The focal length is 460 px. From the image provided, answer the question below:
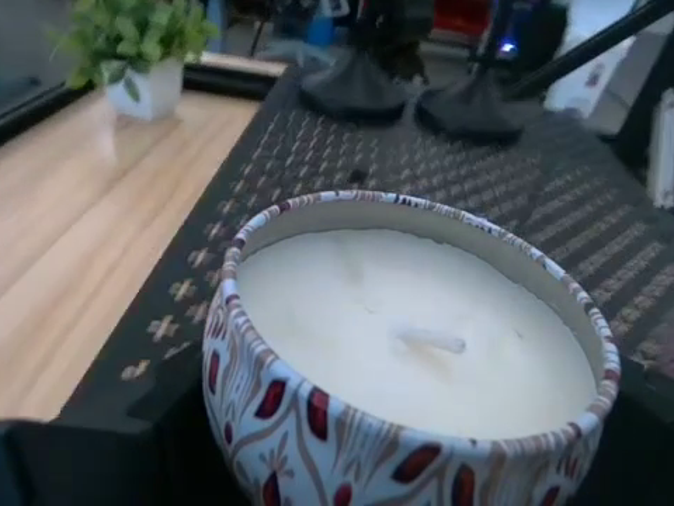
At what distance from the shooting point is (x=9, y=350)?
27.6 cm

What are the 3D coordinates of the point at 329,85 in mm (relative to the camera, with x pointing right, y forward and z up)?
(-5, 274, 101)

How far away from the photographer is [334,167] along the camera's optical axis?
216 millimetres

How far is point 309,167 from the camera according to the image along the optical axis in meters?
0.213

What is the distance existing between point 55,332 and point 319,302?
0.900 ft

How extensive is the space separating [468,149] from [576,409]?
0.205m

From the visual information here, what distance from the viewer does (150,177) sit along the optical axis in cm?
44.8

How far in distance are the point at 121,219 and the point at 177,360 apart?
0.353 m

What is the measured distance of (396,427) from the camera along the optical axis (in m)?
0.053

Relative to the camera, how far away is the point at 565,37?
3.472 metres

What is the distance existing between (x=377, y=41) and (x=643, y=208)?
0.424 metres

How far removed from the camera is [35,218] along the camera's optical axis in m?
0.377

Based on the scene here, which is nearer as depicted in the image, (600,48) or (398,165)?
(398,165)

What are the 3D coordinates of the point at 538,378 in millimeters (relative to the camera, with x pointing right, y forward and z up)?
(35, 77, -22)

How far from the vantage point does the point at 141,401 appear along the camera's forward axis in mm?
64

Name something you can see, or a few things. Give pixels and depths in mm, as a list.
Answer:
- patterned tin [412, 350]: 80 mm

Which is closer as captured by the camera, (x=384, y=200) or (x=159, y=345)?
(x=384, y=200)

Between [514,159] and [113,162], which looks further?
[113,162]
